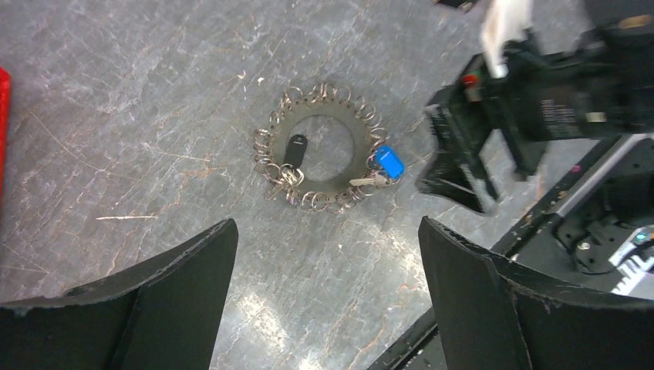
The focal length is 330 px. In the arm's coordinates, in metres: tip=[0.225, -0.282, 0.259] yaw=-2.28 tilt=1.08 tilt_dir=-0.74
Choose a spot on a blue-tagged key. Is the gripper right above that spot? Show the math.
Blue-tagged key: pixel (387, 158)
Spot straight below the gripper: (318, 244)
Offset right in the image ≈ 0.082 m
Offset up in the image ≈ 0.102 m
Image right, in the arm's axes = (cos(yaw), sin(yaw)) = (cos(-2.28), sin(-2.28)) = (-0.651, -0.759)
Image up, in the arm's axes = (-sin(yaw), cos(yaw)) = (0.759, -0.651)
Move = offset right × image right + offset up × image up = 0.082 × (-0.651, -0.759) + 0.102 × (0.759, -0.651) = (0.024, -0.129) m
New position = tip + move = (0.225, -0.282) + (0.024, -0.129) = (0.249, -0.411) m
Distance to move = √(0.024² + (-0.129)²) = 0.131 m
Lined up (within 0.02 m)? 0.131 ≥ 0.02, so no
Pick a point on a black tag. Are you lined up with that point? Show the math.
Black tag: pixel (296, 148)
Spot straight below the gripper: (318, 244)
Offset right in the image ≈ -0.028 m
Offset up in the image ≈ 0.117 m
Image right, in the arm's axes = (cos(yaw), sin(yaw)) = (cos(-2.28), sin(-2.28)) = (-0.651, -0.759)
Image up, in the arm's axes = (-sin(yaw), cos(yaw)) = (0.759, -0.651)
Move = offset right × image right + offset up × image up = -0.028 × (-0.651, -0.759) + 0.117 × (0.759, -0.651) = (0.107, -0.055) m
New position = tip + move = (0.225, -0.282) + (0.107, -0.055) = (0.332, -0.337) m
Distance to move = √(0.107² + (-0.055)²) = 0.120 m
Lined up (within 0.02 m)? 0.120 ≥ 0.02, so no
